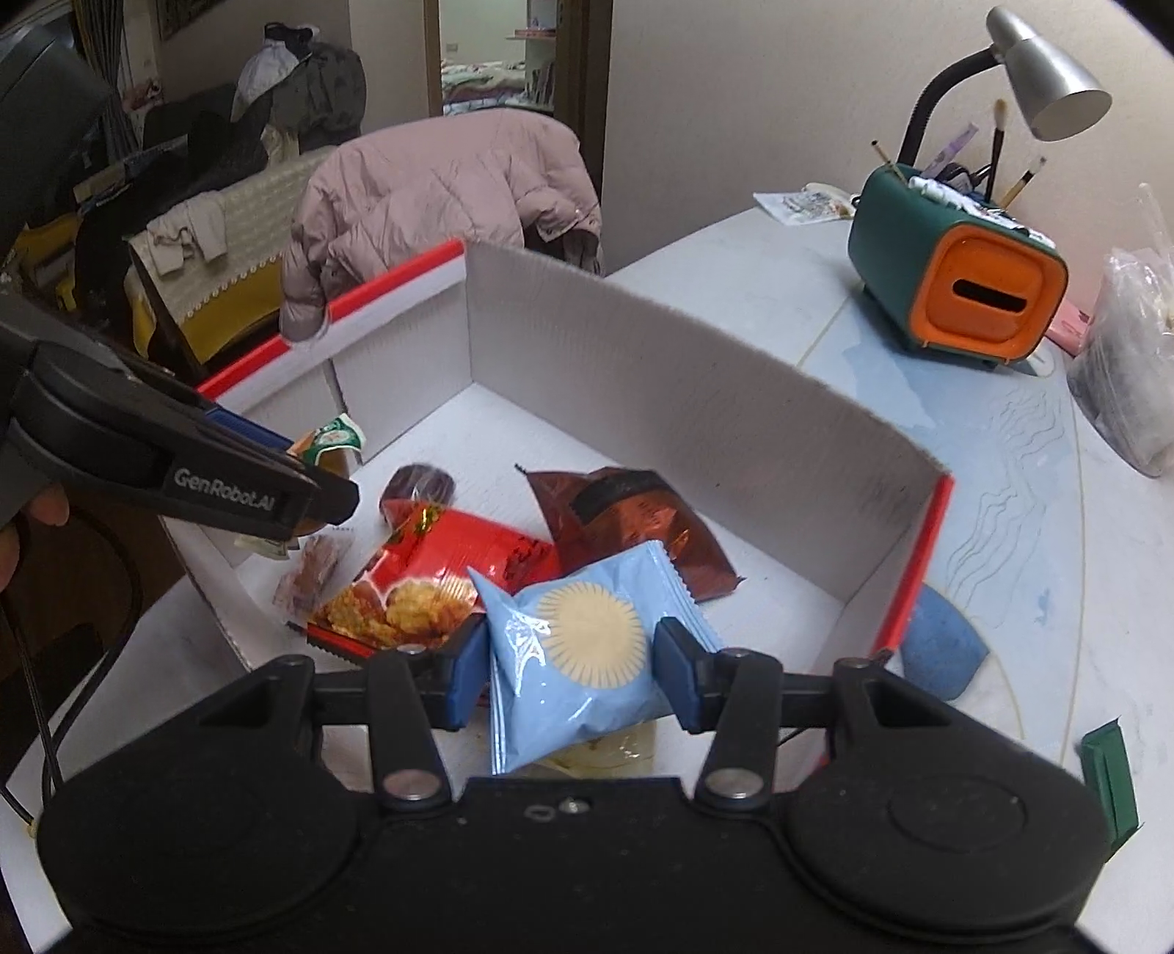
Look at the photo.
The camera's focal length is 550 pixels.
Operator: Assuming identical actual sizes, which would cover more pixels: the dark small pack seen at 419,485 or the yellow sun seen at 580,646?
A: the dark small pack
B: the yellow sun
Robot: B
Operator: The green-and-orange holder seen at 962,287 lands on which side, right or left, if the image is flipped top-to-bottom?
A: left
B: right
Robot: B
